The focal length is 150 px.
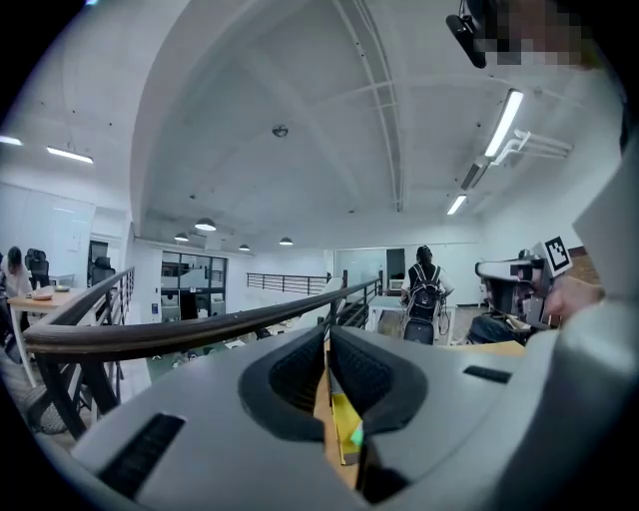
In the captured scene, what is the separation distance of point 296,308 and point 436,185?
4.616 m

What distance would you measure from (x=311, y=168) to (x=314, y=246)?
3538 mm

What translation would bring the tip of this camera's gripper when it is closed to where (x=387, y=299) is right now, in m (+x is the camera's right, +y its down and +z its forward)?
(1.086, 0.690, 2.205)

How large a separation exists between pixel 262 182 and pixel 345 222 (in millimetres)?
3435

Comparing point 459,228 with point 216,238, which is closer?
point 459,228

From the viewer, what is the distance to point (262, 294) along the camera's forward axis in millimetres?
7352

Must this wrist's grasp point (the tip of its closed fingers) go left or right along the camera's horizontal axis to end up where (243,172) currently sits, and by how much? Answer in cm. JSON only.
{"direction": "left", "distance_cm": 189.6}

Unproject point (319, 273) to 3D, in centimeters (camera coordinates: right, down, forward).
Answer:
(-10.8, 81.5, 639.7)

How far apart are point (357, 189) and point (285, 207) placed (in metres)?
2.535

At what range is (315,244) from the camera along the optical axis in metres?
6.335

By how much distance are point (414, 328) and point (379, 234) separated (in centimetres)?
446.8

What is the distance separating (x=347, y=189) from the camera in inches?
157.17

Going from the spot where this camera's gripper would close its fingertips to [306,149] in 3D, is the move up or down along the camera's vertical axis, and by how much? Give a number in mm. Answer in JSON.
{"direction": "up", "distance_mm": 2154}

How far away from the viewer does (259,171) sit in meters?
3.171

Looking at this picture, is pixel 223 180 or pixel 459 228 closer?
pixel 223 180

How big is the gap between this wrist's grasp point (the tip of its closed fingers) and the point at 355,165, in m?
3.744

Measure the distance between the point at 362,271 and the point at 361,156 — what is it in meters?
4.492

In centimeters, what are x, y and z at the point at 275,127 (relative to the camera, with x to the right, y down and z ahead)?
(-56.5, -156.0, 146.5)

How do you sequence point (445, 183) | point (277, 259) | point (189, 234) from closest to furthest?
1. point (445, 183)
2. point (189, 234)
3. point (277, 259)

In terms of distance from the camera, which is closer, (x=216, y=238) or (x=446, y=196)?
(x=446, y=196)

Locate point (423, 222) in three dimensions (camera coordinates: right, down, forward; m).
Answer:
(3.578, -1.156, 4.625)

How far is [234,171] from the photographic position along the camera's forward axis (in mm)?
3036

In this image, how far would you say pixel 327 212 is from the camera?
5591mm

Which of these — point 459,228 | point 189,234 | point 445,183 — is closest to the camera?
point 445,183

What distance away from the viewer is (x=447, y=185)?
10.268ft

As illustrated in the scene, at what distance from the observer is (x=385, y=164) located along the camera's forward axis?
2.967 metres

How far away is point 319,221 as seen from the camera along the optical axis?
6299 millimetres
